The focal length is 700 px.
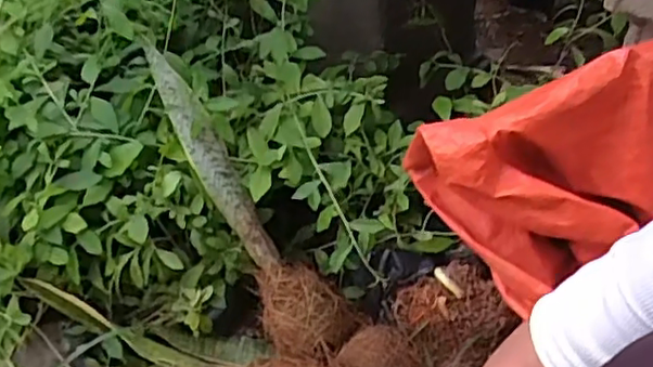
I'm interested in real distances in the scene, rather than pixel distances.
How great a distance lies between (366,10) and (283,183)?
0.850 ft

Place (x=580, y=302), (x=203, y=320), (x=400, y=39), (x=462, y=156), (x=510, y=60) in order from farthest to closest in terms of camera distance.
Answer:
(x=510, y=60), (x=400, y=39), (x=203, y=320), (x=462, y=156), (x=580, y=302)

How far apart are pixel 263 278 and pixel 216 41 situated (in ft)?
1.011

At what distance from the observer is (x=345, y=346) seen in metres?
0.752

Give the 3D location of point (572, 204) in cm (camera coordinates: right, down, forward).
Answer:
(21.2, 1.8, 59.2)

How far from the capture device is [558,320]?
406mm

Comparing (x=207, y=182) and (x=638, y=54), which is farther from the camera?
(x=207, y=182)

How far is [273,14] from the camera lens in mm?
942

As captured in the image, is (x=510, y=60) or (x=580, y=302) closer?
(x=580, y=302)

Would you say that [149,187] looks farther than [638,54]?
Yes

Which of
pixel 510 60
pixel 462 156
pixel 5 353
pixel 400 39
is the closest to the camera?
pixel 462 156

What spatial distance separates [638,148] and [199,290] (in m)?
0.489

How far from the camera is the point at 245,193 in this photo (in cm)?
78.7

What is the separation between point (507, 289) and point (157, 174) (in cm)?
38.7

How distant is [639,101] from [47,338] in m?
0.651

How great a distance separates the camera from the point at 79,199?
771mm

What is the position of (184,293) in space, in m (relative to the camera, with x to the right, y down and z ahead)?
(-0.160, 0.126, 0.807)

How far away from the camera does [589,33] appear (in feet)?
2.760

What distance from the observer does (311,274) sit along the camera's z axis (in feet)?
2.646

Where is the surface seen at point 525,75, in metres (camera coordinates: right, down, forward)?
(0.344, -0.188, 1.193)

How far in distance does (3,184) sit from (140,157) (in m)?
0.146

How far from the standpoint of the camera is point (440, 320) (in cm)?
77.6

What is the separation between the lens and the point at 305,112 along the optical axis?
2.544 ft
